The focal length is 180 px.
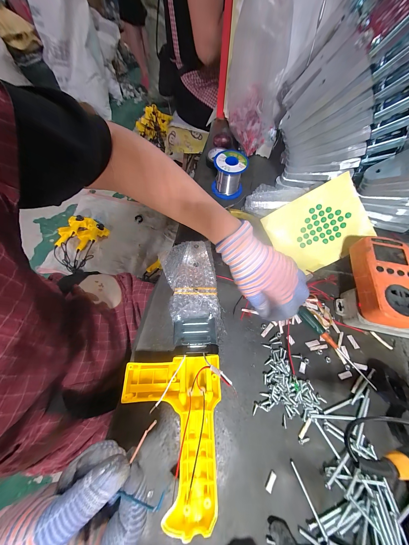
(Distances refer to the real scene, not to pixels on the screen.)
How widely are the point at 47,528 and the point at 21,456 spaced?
7.97 inches

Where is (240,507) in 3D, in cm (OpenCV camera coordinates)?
(4.1, 26.3, 19.9)

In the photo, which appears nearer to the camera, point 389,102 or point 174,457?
point 174,457

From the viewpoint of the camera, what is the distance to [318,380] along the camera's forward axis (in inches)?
9.85

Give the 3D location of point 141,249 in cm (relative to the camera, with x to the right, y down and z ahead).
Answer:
(-42.0, -15.2, 119.0)

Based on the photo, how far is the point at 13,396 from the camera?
172 millimetres

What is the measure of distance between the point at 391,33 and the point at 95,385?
1.952ft

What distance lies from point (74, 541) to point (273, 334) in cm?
26.4

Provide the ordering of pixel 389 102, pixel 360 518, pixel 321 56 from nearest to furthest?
pixel 360 518 → pixel 389 102 → pixel 321 56

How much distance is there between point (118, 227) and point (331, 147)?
129.5 cm

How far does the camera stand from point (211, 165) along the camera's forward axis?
1.327 ft

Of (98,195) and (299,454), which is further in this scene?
(98,195)

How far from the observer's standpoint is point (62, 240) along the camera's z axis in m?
1.13

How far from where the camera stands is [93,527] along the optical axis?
0.441ft

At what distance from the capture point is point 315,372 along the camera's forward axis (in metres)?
0.25

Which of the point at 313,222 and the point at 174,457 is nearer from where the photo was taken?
the point at 174,457

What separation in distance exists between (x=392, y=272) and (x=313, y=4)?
0.48 metres

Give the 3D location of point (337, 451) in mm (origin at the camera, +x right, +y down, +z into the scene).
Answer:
(165, 220, 220)

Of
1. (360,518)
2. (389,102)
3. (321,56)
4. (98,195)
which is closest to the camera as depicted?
(360,518)

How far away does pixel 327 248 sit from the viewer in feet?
1.05

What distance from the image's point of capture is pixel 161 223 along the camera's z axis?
1.40 metres

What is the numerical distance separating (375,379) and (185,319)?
276 mm

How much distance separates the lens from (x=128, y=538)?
0.415 ft
